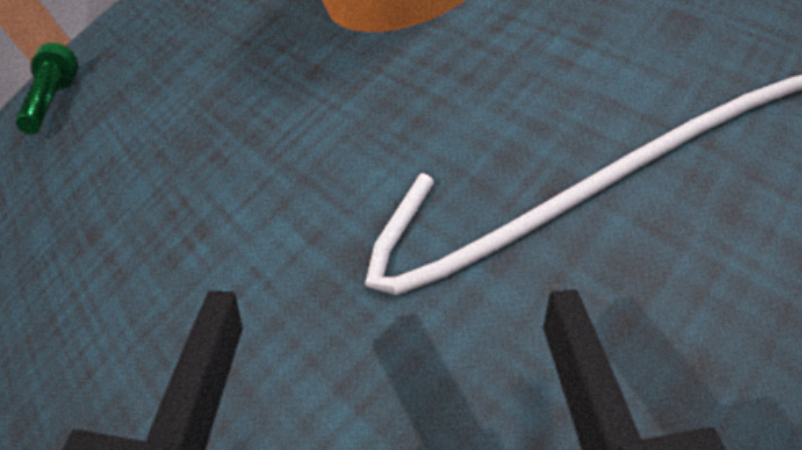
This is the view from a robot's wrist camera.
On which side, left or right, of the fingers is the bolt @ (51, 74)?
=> Left
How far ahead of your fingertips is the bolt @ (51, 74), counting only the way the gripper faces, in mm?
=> Approx. 186 millimeters
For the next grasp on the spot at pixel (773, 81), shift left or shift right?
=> Right
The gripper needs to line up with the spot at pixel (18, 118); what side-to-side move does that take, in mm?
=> 203 millimeters left
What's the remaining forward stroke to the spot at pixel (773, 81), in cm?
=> Approx. 5.9 centimeters
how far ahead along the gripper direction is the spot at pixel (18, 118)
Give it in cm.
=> Approx. 15.1 centimeters
